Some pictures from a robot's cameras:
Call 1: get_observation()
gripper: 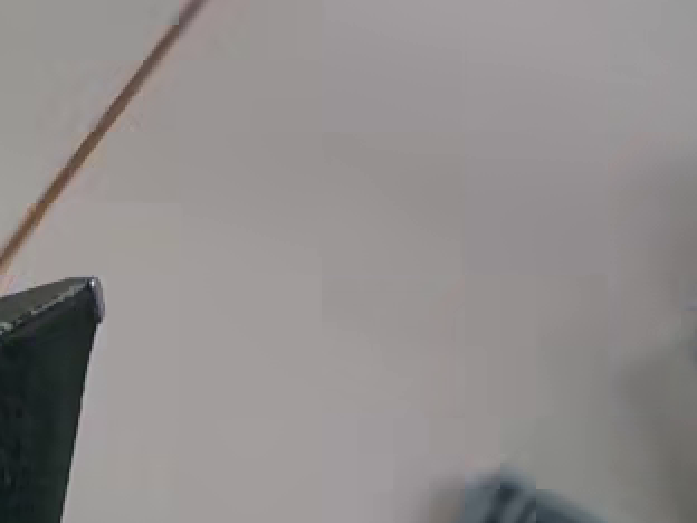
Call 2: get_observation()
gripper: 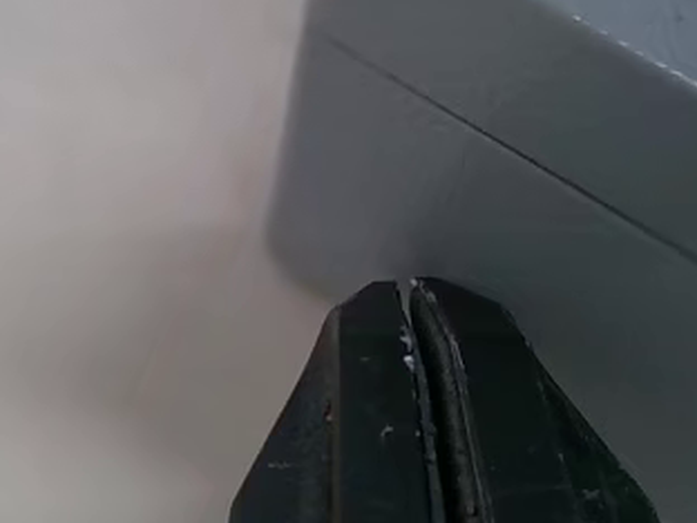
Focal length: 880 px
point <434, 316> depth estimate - 8.5 centimetres.
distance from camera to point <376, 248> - 9.5 centimetres.
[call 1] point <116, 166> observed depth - 21.6 centimetres.
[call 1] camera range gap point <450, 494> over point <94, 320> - 8.8 centimetres.
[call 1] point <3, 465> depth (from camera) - 7.3 centimetres.
